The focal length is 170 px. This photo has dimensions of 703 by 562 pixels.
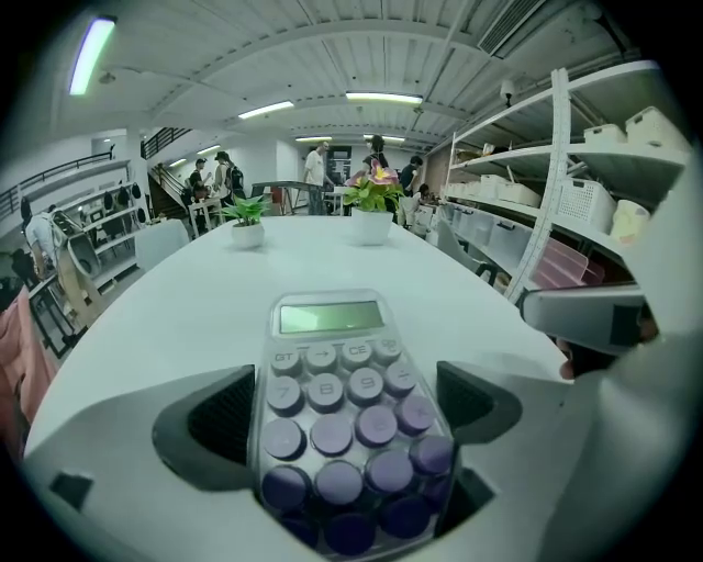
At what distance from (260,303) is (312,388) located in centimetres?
11.9

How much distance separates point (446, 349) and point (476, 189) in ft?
6.69

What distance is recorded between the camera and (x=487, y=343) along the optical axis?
133mm

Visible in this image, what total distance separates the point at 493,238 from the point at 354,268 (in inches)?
58.30

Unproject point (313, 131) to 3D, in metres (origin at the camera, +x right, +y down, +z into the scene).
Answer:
(-1.182, -4.840, 4.095)

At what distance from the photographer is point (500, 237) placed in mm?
1011

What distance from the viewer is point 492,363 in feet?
0.37

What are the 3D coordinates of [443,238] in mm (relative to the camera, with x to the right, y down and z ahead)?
(607, -295, 991)

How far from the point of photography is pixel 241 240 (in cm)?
26.1

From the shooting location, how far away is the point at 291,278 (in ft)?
0.68

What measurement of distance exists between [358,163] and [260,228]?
6421 millimetres

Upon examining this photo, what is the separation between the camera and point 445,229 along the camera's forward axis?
37.03 inches

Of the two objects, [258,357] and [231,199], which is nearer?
[258,357]

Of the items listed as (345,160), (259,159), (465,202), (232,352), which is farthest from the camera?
(345,160)

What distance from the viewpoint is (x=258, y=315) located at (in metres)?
0.15

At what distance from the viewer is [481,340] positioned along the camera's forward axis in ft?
0.45

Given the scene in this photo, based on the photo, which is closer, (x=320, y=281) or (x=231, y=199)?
(x=320, y=281)
